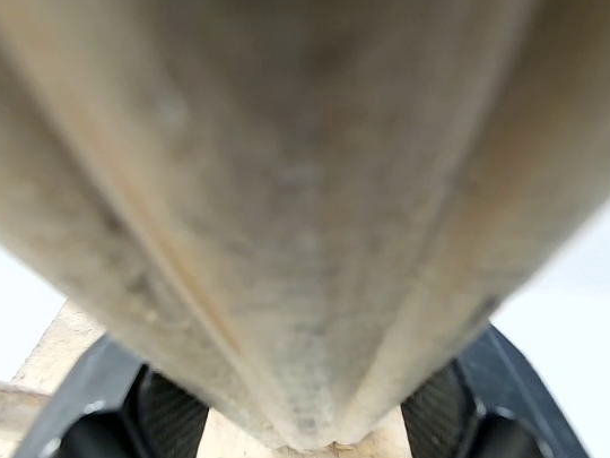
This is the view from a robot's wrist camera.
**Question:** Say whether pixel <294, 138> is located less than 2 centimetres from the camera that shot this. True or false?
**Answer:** false

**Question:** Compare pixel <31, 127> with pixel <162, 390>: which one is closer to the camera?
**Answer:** pixel <31, 127>

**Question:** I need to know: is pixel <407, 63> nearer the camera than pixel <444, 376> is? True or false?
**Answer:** true

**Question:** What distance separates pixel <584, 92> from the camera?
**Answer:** 3.4 centimetres

